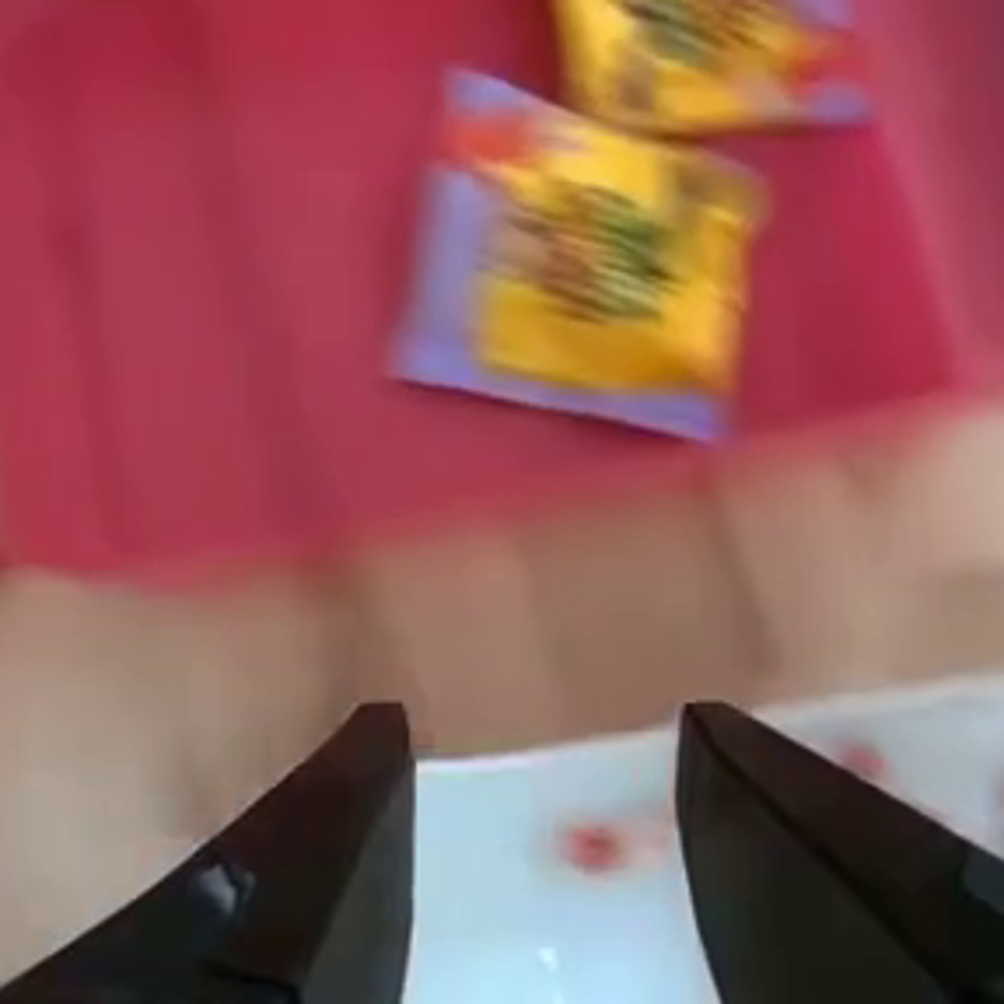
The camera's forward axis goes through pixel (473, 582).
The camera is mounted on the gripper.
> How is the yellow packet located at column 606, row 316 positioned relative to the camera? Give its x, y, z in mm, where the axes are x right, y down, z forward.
(35, -64, 289)
